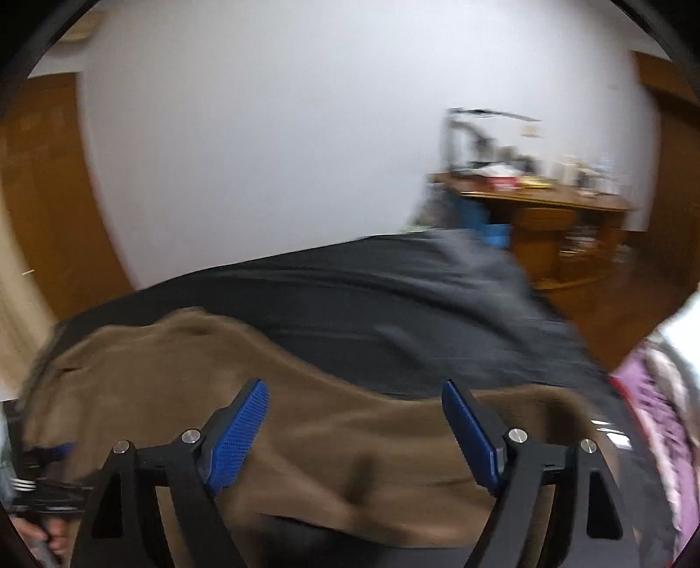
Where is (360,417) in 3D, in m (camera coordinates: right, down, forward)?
(0.007, 0.093, 0.219)

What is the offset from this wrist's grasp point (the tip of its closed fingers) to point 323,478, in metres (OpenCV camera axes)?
(-0.024, 0.097, 0.053)

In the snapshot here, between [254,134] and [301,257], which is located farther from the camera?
[254,134]

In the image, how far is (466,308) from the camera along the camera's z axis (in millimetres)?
322

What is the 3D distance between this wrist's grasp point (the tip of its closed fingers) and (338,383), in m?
0.13

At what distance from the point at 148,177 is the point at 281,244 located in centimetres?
101.1

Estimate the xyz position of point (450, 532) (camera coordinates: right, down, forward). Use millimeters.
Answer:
(68, 155, 131)

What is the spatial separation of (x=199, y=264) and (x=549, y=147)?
2.72 m

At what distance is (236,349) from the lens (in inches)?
11.64

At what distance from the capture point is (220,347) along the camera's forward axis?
30.3cm

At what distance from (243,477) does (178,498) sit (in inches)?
6.66

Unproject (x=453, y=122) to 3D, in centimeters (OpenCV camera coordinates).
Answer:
(61.5, -113.5, 129.3)

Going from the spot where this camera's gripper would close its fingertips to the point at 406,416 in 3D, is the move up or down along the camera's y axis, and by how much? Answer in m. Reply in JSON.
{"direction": "down", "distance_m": 0.054}

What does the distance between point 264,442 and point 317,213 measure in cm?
153.4

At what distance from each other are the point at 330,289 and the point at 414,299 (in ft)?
0.39

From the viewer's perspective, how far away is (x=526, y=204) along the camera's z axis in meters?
1.18

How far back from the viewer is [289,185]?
56.40 inches

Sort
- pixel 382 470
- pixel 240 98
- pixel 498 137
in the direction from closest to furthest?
pixel 382 470 → pixel 240 98 → pixel 498 137

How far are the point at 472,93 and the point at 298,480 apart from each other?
76.67 inches

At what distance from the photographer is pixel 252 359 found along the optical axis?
0.28 m

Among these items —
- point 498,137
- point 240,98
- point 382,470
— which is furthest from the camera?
point 498,137

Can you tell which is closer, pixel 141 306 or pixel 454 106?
pixel 141 306

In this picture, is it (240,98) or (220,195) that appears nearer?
(240,98)

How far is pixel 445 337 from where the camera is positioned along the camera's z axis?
29.4 cm

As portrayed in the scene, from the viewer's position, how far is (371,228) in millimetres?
1684

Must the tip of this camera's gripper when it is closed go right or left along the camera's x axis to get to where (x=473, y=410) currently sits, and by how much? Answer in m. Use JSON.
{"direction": "right", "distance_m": 0.040}

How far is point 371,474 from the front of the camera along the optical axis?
181 millimetres
